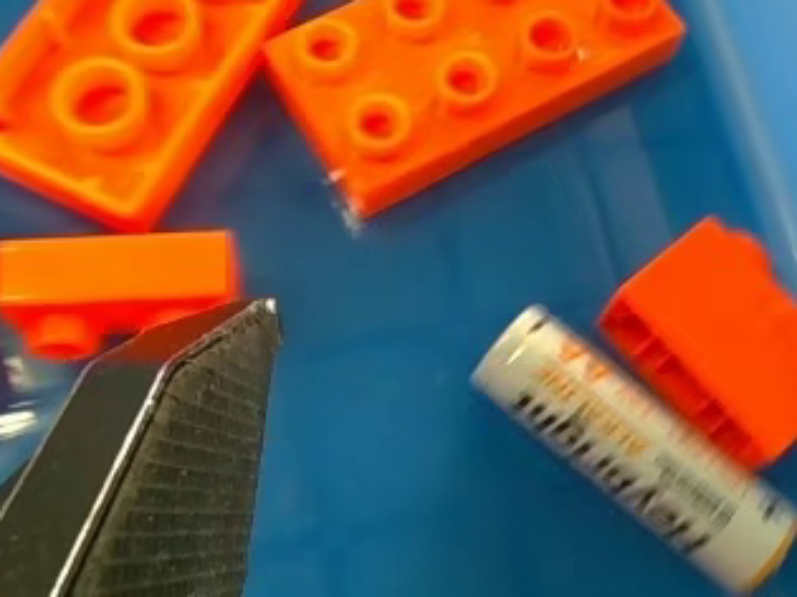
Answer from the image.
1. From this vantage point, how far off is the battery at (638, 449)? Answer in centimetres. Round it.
The range from the camera to the battery at (638, 449) is 14 cm.
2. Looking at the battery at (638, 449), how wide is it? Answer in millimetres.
The breadth of the battery at (638, 449) is about 14 mm.
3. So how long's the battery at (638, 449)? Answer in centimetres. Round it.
The longest visible dimension of the battery at (638, 449) is 5 cm.
